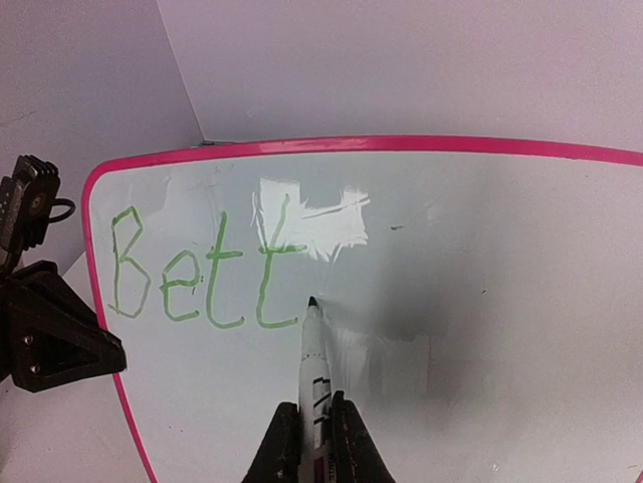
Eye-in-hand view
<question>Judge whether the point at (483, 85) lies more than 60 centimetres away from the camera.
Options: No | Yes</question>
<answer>No</answer>
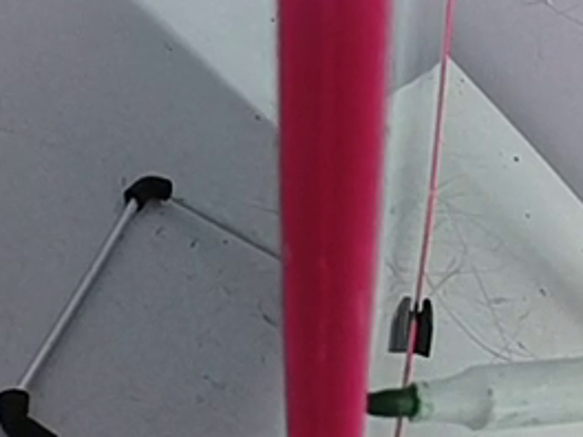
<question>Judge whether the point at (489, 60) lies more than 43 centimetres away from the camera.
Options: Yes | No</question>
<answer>Yes</answer>
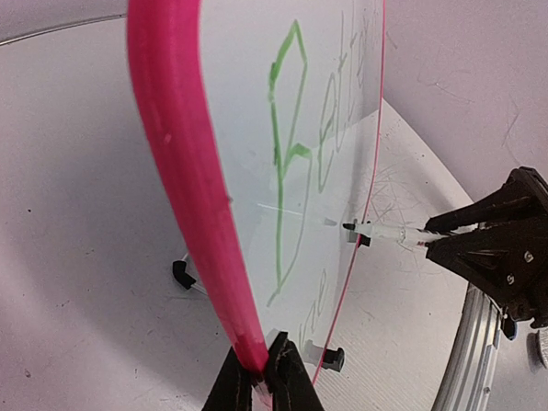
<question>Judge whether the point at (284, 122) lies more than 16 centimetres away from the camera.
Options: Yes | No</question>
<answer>No</answer>
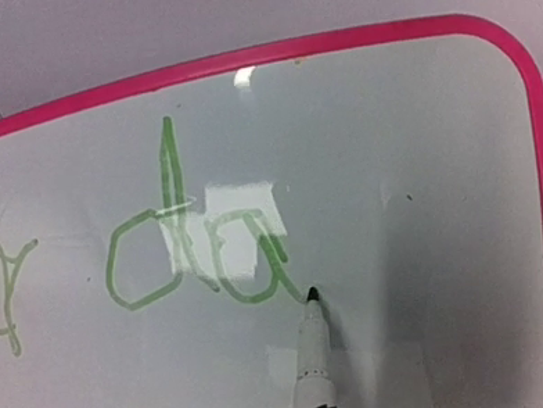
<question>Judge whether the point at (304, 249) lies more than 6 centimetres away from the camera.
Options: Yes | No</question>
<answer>Yes</answer>
